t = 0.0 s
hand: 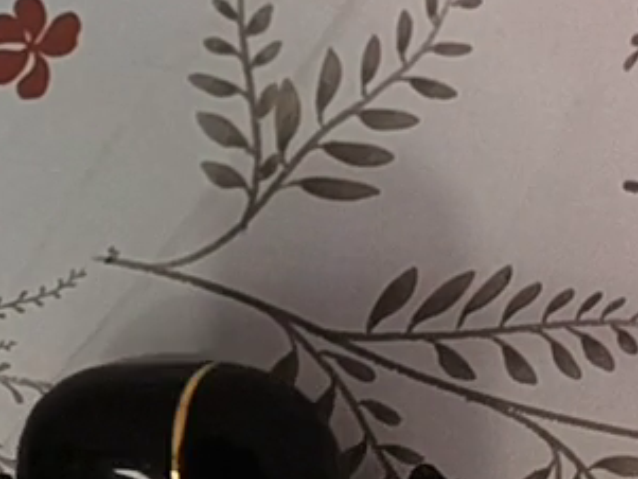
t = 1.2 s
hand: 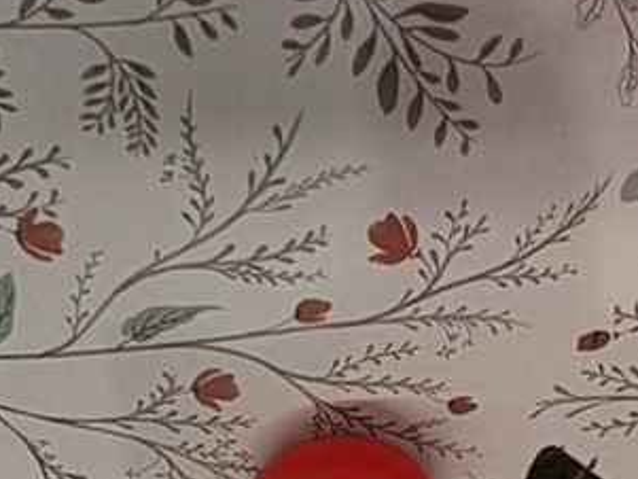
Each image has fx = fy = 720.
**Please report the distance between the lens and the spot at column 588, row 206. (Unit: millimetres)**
Its depth is about 160 millimeters.

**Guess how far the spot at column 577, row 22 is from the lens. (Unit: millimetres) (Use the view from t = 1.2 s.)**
Somewhere near 145 millimeters.

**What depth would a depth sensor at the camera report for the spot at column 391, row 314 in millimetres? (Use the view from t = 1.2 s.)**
I'd estimate 168 millimeters.

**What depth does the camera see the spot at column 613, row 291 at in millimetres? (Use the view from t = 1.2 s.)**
168 millimeters from the camera.

